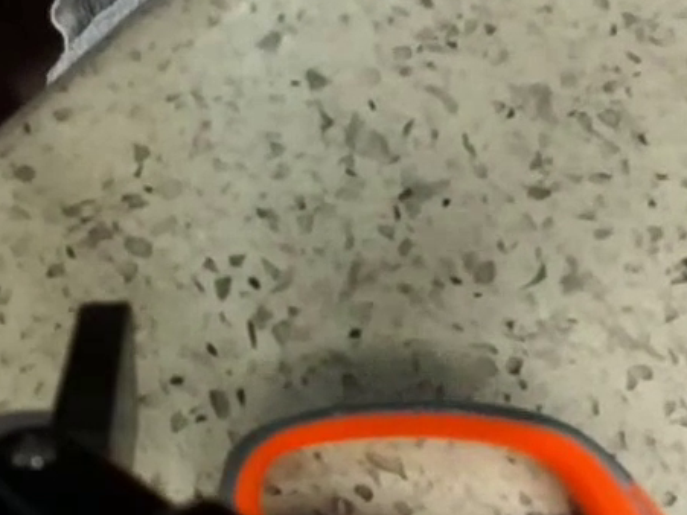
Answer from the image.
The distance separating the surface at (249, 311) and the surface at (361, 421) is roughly 27 mm.
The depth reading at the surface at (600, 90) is 223 mm.
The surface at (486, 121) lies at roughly 216 mm from the camera.
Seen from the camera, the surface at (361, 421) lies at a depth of 196 mm.
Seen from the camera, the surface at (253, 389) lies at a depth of 195 mm.
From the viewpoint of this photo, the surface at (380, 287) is 204 mm away.
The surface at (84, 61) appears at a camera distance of 203 mm.
